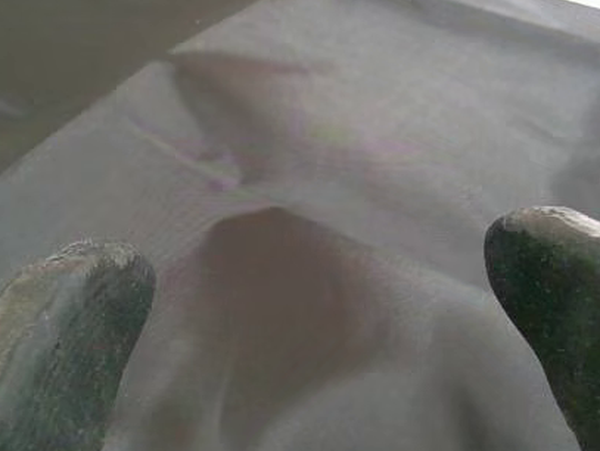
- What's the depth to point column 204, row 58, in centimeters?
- Approximately 30.6 cm.
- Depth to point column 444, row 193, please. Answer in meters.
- Approximately 0.255 m.
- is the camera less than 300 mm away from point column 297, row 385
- Yes.
